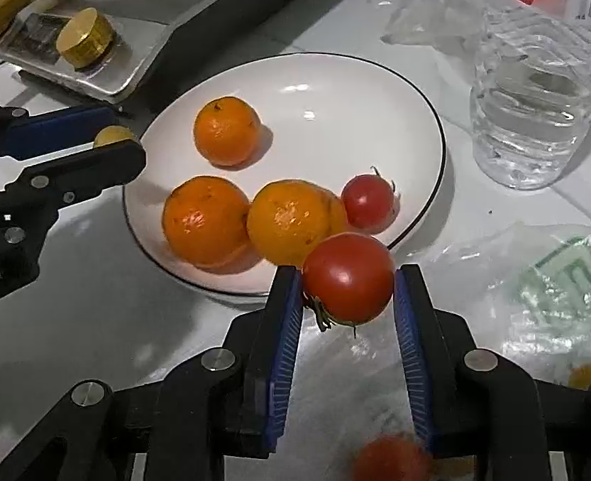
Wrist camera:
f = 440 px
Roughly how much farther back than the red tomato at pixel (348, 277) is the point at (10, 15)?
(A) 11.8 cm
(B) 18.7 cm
(B) 18.7 cm

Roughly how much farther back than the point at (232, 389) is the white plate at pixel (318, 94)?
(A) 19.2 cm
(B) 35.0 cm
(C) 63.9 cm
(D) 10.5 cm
(A) 19.2 cm

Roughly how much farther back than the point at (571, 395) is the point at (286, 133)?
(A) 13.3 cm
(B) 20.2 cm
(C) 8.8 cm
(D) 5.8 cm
(B) 20.2 cm

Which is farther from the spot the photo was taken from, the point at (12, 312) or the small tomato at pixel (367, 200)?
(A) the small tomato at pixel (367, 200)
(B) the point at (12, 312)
(B) the point at (12, 312)

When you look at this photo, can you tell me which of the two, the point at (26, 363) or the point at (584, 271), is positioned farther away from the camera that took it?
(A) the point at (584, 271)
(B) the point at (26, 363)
(B) the point at (26, 363)

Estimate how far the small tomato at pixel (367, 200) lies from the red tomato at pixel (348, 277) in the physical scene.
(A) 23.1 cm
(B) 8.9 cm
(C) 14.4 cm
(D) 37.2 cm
(B) 8.9 cm

